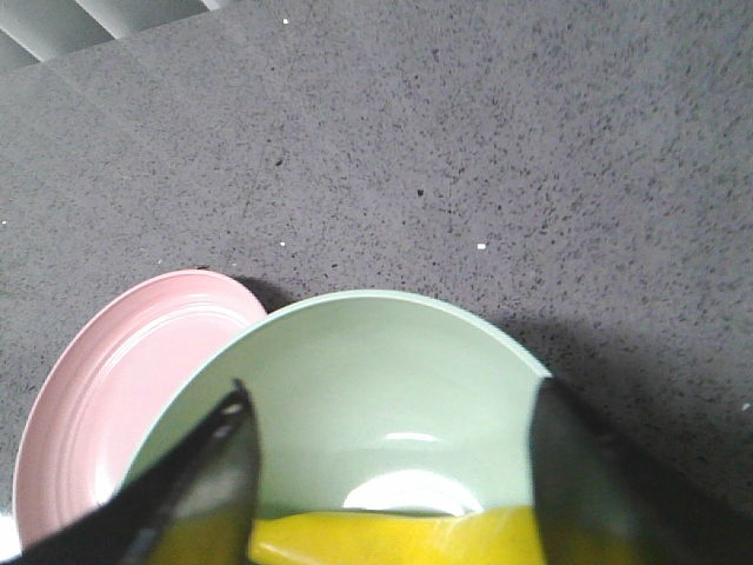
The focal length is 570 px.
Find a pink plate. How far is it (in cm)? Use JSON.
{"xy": [119, 390], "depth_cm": 39.5}
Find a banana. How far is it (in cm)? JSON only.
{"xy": [400, 536], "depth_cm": 23.0}
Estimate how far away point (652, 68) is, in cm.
32.5
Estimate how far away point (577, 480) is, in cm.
8.9
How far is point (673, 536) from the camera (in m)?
0.064
